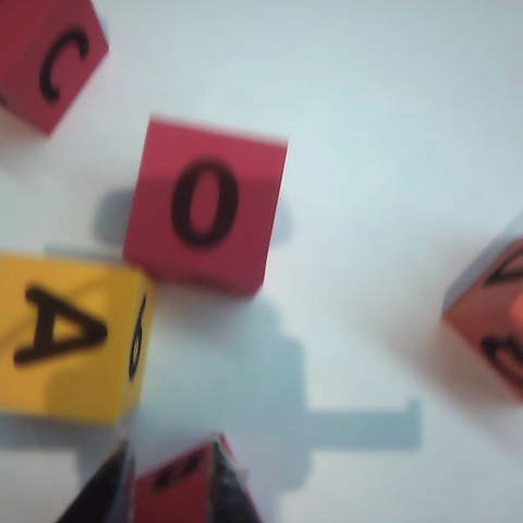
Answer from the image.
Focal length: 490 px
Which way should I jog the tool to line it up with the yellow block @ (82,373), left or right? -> Pretty sure it's left.
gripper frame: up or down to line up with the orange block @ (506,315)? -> You'd move down.
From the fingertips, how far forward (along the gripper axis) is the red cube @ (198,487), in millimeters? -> Approximately 36 mm.
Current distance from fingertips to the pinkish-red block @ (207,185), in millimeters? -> 101 mm away.
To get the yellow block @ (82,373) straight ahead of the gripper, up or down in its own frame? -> It's down in the gripper's frame.
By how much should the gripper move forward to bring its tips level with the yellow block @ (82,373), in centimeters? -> Approx. 6 cm.
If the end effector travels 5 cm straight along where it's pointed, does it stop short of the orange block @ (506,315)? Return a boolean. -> True
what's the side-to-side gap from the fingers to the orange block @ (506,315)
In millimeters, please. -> 107 mm right.
